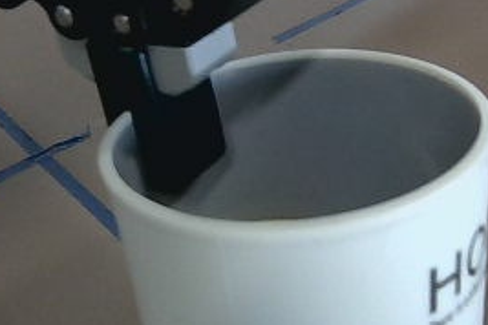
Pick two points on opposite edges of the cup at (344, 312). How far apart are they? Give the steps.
True span ≈ 8.8 cm
Edges: (135, 300), (482, 320)
Span in pixels = √((482 − 135)² + (320 − 300)²) = 348 px
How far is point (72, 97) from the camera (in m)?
0.619
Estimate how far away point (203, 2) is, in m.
0.187
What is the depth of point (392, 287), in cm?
18.9
